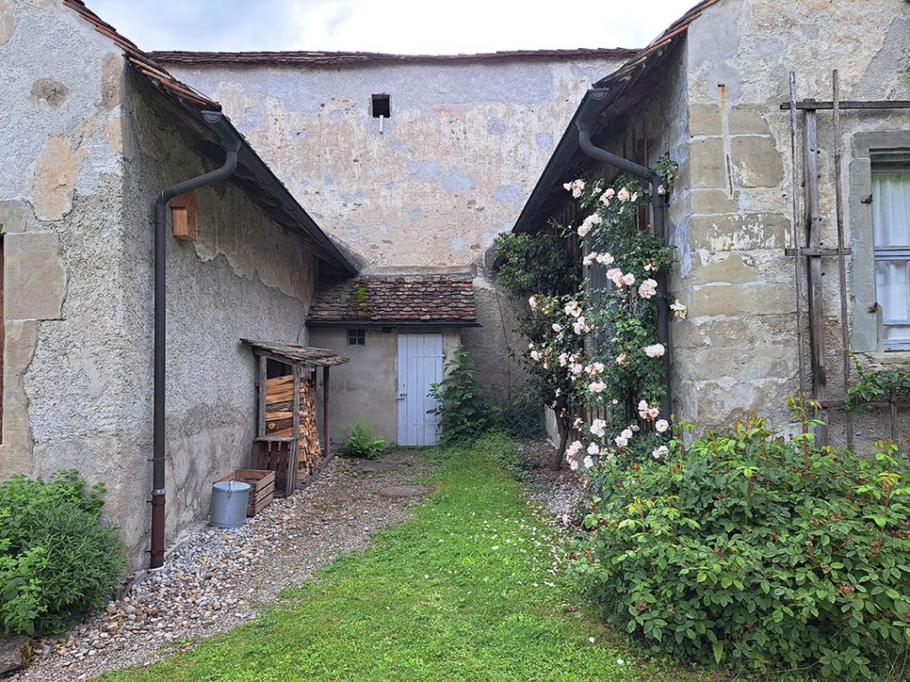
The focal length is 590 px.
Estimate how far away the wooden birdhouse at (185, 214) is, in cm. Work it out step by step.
Endpoints: (186, 192), (186, 242)
Physical size ~ 39.5 cm
Apparent size = 242 - 192 = 50 px
Distance from the camera = focal length * physical size / apparent size = 590 * 39.5 / 50 = 466.1 cm
